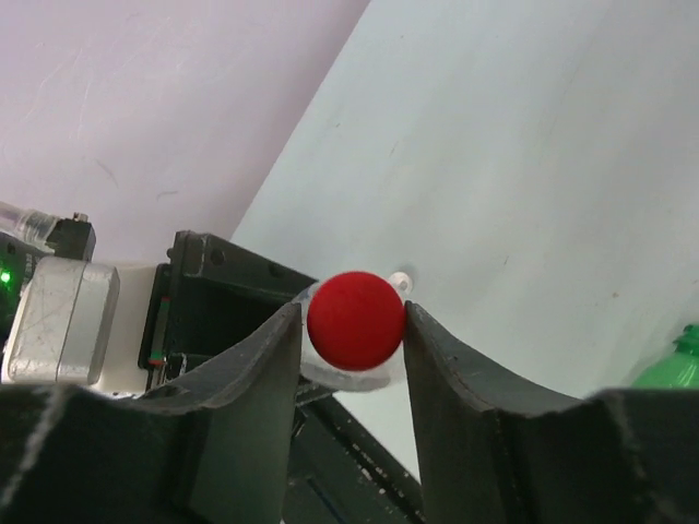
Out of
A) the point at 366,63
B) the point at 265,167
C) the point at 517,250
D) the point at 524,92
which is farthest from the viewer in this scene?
the point at 265,167

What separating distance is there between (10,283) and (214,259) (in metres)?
0.078

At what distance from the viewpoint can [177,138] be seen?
2.297ft

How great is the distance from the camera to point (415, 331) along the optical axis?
12.5 cm

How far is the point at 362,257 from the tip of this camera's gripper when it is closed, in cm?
42.1

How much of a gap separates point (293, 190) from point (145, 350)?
21.45 inches

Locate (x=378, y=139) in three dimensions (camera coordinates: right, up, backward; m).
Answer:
(0.035, 0.185, -0.629)

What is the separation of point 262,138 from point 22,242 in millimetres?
684

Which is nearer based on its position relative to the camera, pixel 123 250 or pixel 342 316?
pixel 342 316

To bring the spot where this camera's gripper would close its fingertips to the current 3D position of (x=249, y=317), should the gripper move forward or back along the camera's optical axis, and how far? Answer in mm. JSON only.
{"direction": "forward", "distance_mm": 85}

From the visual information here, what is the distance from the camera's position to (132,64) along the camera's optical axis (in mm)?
621

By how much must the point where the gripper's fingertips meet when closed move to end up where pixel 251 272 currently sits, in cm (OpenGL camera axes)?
(-5.0, 1.3, -6.5)

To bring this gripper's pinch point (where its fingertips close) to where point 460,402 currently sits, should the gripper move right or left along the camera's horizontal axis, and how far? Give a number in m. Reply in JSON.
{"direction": "right", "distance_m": 0.019}

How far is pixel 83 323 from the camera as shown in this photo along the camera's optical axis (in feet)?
0.485

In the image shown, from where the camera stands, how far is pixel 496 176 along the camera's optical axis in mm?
485

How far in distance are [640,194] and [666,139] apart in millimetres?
58

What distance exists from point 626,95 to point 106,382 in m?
0.501

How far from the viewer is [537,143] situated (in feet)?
1.531

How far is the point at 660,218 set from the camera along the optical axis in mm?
370

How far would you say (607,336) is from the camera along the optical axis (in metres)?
0.364

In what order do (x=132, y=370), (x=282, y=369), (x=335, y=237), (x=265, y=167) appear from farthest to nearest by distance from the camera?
(x=265, y=167) > (x=335, y=237) > (x=132, y=370) > (x=282, y=369)

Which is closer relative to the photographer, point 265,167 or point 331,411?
point 331,411

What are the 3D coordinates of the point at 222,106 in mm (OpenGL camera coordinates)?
(-226, 270, -726)

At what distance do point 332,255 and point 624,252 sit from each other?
1.162 feet

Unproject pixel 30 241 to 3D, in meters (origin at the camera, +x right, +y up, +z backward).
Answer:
(-0.117, 0.008, -0.153)

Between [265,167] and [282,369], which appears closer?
[282,369]

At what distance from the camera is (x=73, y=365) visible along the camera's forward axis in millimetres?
144
